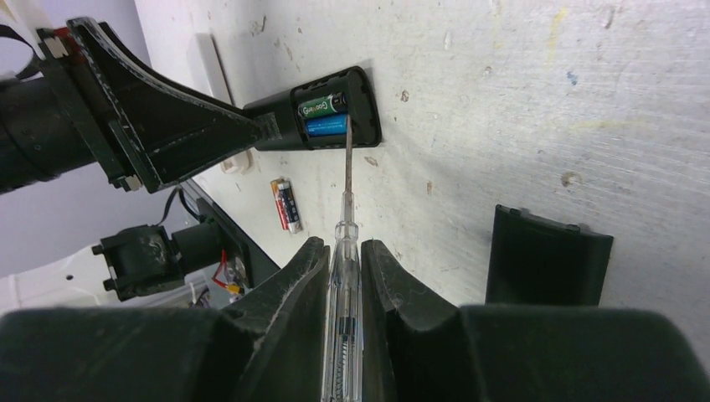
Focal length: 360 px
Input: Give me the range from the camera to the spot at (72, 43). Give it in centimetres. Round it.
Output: That's 19 centimetres.
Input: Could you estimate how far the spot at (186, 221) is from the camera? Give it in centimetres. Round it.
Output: 75 centimetres.
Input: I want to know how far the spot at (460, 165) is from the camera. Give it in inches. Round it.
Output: Maybe 6 inches.
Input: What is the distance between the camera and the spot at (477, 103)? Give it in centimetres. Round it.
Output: Maybe 14 centimetres.
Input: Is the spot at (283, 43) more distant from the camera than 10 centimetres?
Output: yes
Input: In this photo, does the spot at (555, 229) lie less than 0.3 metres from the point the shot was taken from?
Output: yes
